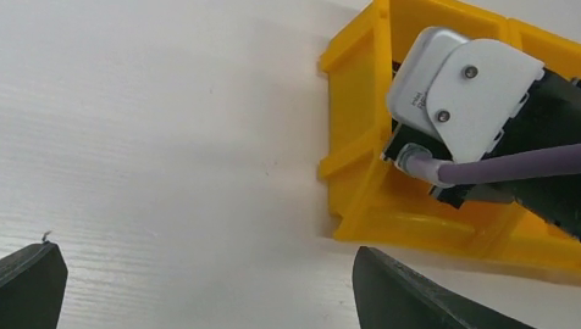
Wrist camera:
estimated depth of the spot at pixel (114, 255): 0.310 metres.
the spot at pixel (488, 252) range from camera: 0.401 metres.
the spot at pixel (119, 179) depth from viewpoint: 0.327 metres.
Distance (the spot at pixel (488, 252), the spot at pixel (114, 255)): 0.266 metres.
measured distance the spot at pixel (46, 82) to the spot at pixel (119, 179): 0.078 metres.
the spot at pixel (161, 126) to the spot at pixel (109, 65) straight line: 0.054 metres.
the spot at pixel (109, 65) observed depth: 0.349 metres.
